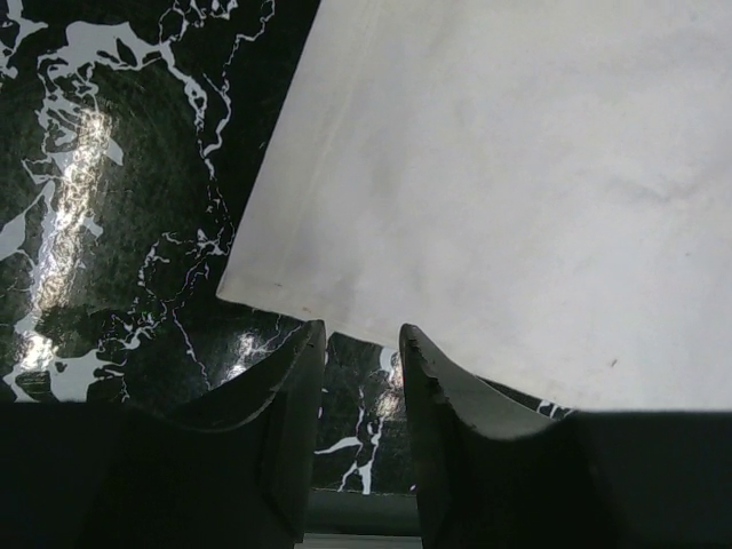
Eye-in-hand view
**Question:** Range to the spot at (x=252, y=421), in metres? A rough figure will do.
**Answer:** 0.07

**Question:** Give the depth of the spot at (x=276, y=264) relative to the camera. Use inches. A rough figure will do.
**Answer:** 7

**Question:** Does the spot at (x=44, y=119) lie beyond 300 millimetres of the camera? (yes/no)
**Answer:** no

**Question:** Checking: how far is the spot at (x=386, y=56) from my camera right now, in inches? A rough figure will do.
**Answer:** 7

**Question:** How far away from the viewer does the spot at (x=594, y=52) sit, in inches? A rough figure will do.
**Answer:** 8

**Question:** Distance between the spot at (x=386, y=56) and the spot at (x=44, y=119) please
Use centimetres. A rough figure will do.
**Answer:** 12

